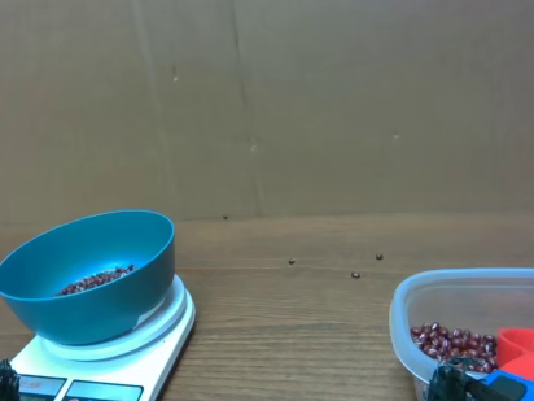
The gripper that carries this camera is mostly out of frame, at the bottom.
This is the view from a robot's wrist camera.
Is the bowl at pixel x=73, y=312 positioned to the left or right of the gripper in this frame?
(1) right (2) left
2
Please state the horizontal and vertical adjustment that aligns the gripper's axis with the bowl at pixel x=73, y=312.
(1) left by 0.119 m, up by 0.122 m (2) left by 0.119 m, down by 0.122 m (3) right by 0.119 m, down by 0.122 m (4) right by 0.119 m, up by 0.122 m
2
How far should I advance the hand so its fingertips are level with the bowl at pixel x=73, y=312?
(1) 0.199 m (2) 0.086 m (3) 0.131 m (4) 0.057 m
1
